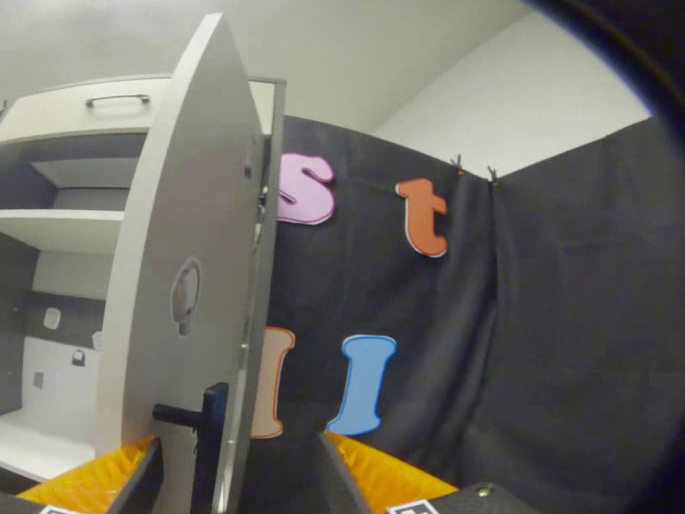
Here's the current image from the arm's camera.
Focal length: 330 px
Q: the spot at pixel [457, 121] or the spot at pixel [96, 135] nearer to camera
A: The spot at pixel [96, 135]
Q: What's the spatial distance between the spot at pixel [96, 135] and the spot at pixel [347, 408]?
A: About 851 mm
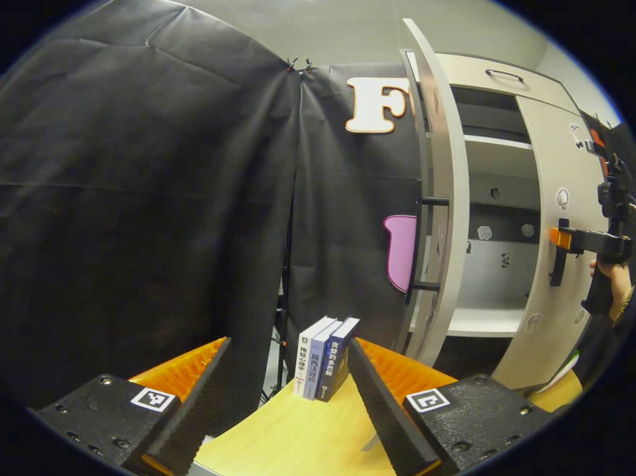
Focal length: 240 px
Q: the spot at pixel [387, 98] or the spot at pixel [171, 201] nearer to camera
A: The spot at pixel [171, 201]
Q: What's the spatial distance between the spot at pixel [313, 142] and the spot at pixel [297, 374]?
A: About 871 mm
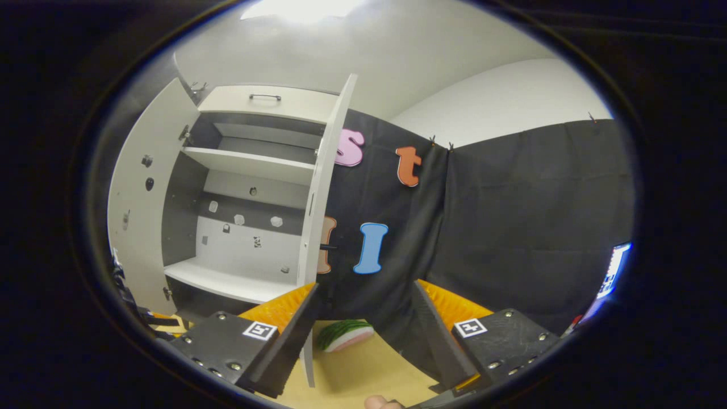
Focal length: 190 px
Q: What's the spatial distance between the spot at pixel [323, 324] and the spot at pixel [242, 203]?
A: About 710 mm
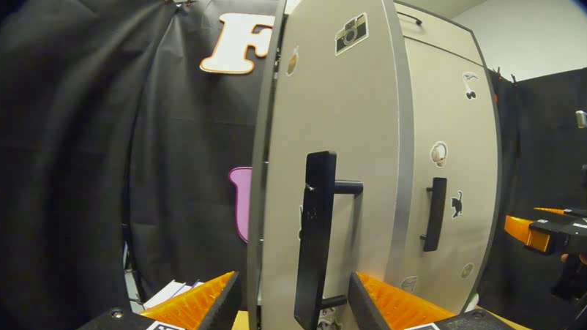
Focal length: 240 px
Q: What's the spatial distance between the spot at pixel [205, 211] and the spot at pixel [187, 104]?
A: About 377 mm
